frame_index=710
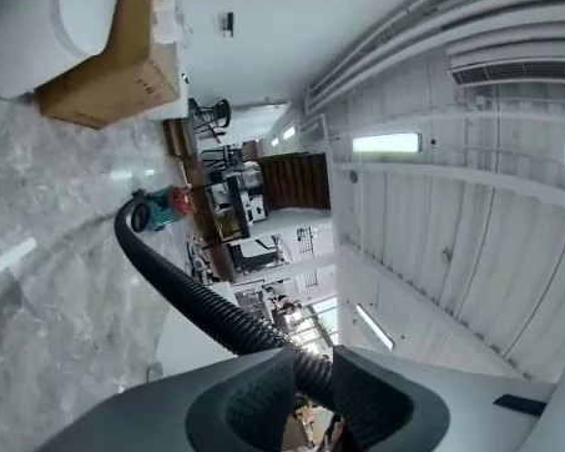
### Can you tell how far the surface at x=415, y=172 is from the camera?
I'd say 1.75 metres.

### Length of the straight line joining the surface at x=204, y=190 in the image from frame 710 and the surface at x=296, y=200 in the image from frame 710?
Just about 2.54 metres.

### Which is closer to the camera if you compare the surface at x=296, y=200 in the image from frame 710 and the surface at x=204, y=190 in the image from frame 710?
The closer one is the surface at x=204, y=190 in the image from frame 710.

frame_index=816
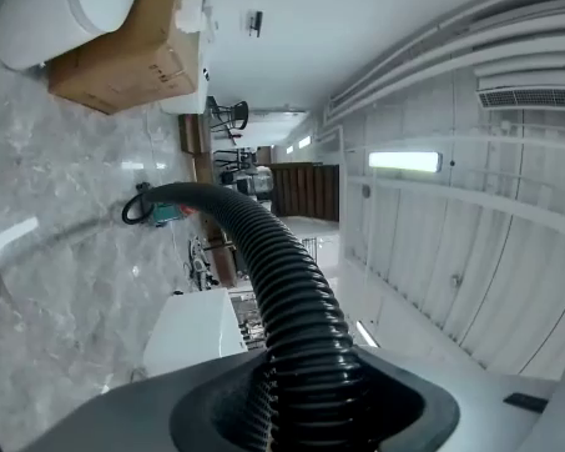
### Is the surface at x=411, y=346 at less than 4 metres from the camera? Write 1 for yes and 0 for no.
1

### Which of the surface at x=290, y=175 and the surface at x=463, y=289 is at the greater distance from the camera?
The surface at x=290, y=175 sits farther back.

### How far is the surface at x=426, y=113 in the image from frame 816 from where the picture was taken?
The depth is 1.67 metres.

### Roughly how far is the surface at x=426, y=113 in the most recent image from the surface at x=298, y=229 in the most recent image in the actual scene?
It comes to 3.14 metres.

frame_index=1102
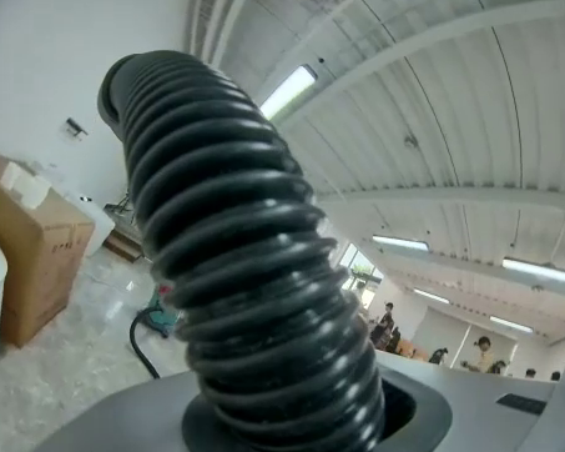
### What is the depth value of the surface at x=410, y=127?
Its depth is about 1.59 metres.

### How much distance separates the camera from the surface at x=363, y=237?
It's roughly 4.52 metres from the lens.

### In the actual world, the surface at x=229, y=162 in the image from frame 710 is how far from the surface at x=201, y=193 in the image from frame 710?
Estimated: 0.99 metres.

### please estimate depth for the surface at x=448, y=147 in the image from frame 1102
About 1.44 metres from the camera.

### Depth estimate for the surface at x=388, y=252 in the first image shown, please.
The camera is 2.73 metres from the surface at x=388, y=252 in the first image shown.

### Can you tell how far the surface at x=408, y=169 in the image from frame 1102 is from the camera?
2.07 metres or so.

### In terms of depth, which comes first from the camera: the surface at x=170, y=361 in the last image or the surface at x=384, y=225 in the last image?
The surface at x=170, y=361 in the last image sits closer.

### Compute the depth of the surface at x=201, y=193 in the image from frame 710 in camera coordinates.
3.19 metres from the camera.

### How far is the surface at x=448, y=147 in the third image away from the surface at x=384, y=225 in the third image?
roughly 2.28 metres

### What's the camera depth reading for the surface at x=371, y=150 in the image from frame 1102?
Approximately 2.23 metres.

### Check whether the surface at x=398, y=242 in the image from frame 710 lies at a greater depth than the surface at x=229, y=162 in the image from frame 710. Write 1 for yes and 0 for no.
0

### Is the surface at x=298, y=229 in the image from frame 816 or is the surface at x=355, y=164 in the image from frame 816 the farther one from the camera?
Probably the surface at x=298, y=229 in the image from frame 816.

